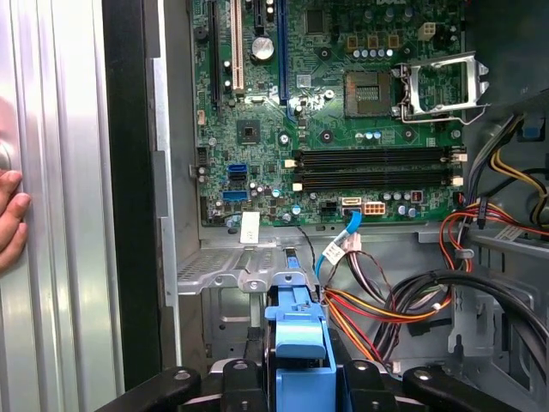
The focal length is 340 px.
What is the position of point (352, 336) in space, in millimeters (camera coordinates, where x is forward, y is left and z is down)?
(262, -61, 97)

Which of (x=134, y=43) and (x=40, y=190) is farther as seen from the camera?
(x=40, y=190)

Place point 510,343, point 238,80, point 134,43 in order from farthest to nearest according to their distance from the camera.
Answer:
point 510,343
point 238,80
point 134,43

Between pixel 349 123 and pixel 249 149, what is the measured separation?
0.095 meters

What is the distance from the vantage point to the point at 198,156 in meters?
0.304

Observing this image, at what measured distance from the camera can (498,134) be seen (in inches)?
11.70

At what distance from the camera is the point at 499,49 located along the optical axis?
26.6 cm

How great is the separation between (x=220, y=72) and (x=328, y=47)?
0.332 ft

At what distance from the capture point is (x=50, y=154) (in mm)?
332

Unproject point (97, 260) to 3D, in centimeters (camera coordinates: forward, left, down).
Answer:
(33.8, 17.8, 5.0)

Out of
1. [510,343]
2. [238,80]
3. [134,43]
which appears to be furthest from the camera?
[510,343]

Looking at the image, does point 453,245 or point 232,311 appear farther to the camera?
point 232,311

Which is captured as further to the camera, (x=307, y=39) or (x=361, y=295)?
(x=361, y=295)

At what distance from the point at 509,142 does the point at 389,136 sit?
0.118 meters

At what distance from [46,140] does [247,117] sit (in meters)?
0.202

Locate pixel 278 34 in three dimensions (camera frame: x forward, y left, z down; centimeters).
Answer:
(30.3, -0.3, -15.8)

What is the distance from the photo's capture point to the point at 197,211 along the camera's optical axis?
0.315m

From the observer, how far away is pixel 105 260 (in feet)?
1.109

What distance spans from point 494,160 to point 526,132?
0.064m

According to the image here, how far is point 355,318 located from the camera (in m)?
0.328

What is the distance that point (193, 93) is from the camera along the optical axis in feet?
1.014

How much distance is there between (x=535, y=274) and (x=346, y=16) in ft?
0.844

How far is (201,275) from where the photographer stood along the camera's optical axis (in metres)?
0.206
